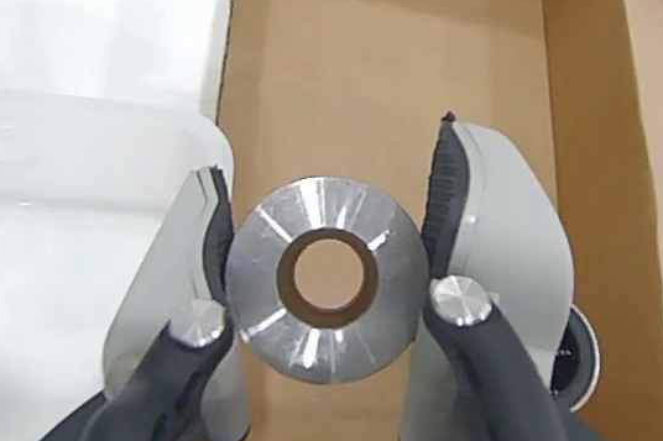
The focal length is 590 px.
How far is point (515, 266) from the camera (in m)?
0.099
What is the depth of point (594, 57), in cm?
34.6
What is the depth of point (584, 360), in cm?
24.6
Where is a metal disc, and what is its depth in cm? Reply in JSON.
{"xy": [313, 342], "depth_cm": 11.3}
